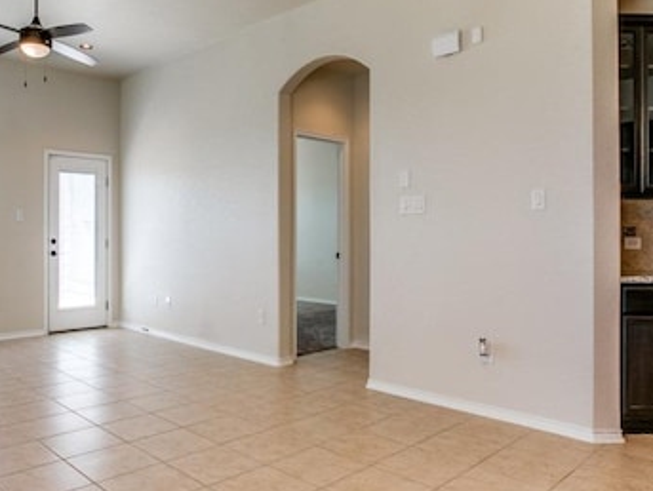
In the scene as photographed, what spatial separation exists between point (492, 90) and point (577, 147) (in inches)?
27.1

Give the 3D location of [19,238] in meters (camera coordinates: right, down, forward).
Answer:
(-3.61, -0.08, 6.42)

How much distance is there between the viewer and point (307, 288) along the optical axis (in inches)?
393

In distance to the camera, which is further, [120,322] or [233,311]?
[120,322]

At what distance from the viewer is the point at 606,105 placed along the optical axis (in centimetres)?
361

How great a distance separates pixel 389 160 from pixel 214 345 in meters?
2.82

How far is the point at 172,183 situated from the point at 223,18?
2084mm

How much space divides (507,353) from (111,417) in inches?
105

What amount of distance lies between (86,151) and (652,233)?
606cm

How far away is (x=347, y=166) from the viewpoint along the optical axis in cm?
644

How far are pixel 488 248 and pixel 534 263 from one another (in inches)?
12.3

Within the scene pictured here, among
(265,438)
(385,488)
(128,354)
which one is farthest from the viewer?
(128,354)

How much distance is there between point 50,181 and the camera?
21.9 ft

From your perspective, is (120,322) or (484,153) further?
(120,322)

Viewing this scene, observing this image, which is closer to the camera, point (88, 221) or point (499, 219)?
point (499, 219)

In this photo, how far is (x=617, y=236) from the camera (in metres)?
3.67

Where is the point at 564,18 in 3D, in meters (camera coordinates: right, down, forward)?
(1.44, -1.41, 3.65)

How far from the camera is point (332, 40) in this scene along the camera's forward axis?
4854mm

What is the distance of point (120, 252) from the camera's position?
7347 mm

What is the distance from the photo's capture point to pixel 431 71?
4260 mm

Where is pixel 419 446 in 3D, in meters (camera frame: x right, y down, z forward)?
(0.53, 1.17, 3.50)

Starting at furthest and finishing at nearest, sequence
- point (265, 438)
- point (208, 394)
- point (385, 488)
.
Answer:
point (208, 394)
point (265, 438)
point (385, 488)

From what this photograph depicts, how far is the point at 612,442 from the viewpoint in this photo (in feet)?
11.9
